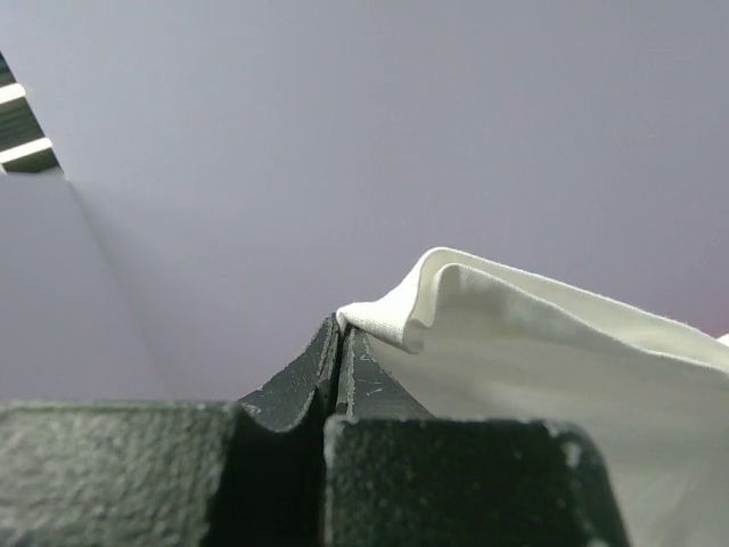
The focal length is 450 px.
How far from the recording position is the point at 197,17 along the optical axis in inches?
24.08

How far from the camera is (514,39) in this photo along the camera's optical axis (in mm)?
603

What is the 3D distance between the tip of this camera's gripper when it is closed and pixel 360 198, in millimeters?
544

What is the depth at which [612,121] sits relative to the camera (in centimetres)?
63.3

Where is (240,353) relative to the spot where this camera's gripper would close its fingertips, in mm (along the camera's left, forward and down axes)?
(203, 615, 115)

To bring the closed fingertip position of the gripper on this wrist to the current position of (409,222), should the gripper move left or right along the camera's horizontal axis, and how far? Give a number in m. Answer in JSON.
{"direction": "right", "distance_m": 0.077}

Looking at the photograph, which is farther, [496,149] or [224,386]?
[224,386]

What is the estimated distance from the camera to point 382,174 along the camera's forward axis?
66.4cm

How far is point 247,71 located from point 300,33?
0.090 m

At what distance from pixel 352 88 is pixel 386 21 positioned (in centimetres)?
9.8

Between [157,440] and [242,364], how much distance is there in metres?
0.776

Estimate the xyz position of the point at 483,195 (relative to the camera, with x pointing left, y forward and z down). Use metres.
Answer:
(-0.181, 0.670, -0.122)

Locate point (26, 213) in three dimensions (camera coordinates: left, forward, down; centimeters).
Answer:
(48.8, 64.0, -9.1)

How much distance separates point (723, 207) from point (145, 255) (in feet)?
2.996

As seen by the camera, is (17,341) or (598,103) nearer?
(17,341)

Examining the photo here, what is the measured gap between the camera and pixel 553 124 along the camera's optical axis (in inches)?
25.02

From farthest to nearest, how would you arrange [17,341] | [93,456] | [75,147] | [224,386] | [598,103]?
[224,386] > [75,147] > [598,103] > [17,341] > [93,456]

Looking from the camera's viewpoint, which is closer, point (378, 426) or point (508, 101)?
point (378, 426)

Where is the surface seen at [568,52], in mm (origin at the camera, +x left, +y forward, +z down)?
(-283, 606, -307)

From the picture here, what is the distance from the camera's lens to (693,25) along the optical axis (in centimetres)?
59.2

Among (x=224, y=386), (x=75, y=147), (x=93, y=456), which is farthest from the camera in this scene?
(x=224, y=386)

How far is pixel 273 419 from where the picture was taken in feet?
0.230

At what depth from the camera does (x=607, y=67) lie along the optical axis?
0.610m

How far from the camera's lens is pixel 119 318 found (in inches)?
28.67

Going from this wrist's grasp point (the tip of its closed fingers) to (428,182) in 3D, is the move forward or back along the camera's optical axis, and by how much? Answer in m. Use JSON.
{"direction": "forward", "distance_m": 0.517}

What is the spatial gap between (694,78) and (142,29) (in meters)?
0.774

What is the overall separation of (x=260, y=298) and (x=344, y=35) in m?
0.412
